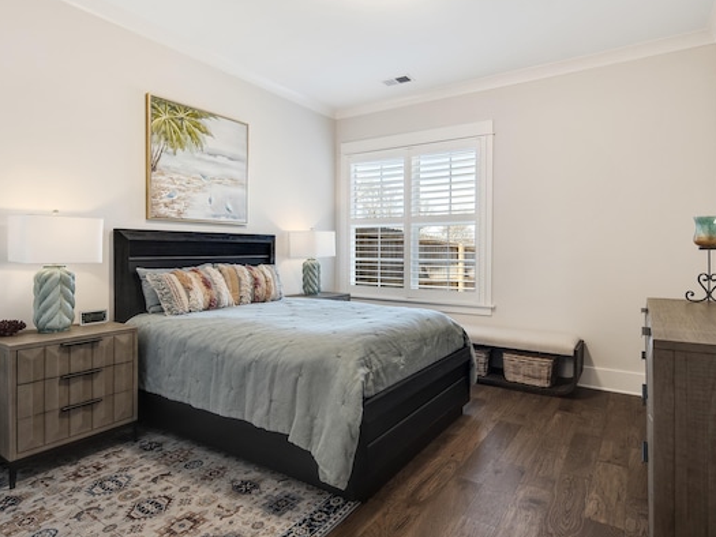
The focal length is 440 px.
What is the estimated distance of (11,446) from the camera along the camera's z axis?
2.24m

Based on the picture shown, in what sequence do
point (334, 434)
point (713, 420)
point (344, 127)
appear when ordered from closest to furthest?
point (713, 420)
point (334, 434)
point (344, 127)

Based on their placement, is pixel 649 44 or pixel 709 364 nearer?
pixel 709 364

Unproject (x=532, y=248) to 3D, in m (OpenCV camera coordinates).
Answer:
(1.59, -0.18, 3.88)

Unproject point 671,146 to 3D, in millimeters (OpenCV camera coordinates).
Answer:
(2434, -947, 3240)

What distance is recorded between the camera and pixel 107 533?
1880 mm

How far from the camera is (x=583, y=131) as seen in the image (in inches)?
142

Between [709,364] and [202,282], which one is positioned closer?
[709,364]

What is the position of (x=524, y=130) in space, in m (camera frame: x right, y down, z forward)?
(1.52, -1.26, 3.89)

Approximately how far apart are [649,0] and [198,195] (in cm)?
352

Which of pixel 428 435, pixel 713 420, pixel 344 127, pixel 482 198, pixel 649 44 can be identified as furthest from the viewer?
pixel 344 127

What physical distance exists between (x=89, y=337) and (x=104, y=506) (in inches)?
34.9

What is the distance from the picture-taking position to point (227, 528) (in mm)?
1891

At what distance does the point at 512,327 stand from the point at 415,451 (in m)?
1.88

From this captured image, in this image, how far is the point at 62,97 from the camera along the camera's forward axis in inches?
114

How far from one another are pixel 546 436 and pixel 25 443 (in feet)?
9.49

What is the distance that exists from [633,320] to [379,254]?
2546 mm

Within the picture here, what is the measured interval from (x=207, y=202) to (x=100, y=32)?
4.38ft

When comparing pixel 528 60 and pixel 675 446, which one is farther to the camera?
pixel 528 60

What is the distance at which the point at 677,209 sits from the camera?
10.6 feet

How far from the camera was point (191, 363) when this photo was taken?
8.36 ft

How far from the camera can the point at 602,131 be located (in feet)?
11.6

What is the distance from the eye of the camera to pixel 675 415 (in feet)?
3.89
